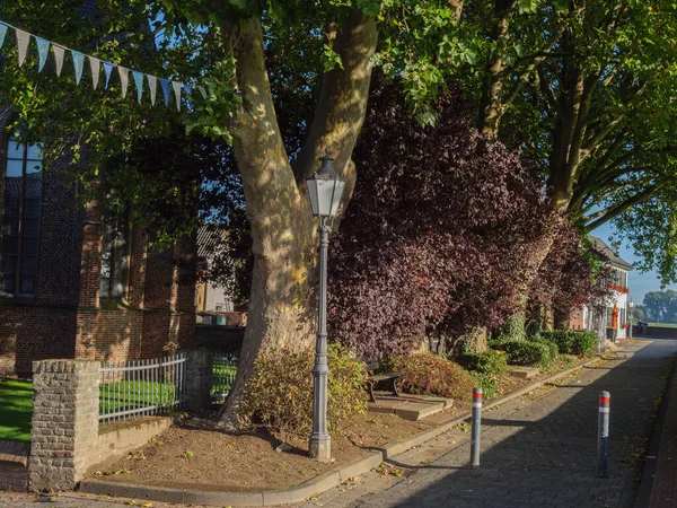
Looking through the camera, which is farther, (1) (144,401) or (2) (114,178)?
(2) (114,178)

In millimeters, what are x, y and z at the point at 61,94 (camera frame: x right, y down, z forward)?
(-4820, -2778, 14289)

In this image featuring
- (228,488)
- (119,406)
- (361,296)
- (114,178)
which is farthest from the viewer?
(114,178)

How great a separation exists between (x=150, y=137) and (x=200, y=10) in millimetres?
6349

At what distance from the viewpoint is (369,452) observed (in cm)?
1120

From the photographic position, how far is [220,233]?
1761 cm

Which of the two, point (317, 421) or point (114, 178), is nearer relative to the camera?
point (317, 421)

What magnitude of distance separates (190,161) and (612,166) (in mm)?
16144

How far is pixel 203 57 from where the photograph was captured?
10.2 metres

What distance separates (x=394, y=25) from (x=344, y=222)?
11.8 ft

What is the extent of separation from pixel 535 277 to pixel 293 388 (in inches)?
397

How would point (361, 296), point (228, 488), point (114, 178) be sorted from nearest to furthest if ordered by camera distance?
point (228, 488) < point (361, 296) < point (114, 178)

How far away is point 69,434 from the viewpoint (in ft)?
30.7

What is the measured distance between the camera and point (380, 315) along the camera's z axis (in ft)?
43.7

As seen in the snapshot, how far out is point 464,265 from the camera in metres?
15.3

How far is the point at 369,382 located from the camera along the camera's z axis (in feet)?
48.2

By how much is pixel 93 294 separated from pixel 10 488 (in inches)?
495

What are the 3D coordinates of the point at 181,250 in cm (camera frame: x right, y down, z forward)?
(-447, -11, 2331)

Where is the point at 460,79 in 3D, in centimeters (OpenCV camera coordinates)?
(314, -447, 2105)

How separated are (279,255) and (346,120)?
2261 millimetres

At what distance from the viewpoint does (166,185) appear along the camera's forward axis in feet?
51.6

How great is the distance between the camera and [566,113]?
23375mm

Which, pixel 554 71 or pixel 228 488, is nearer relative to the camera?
pixel 228 488
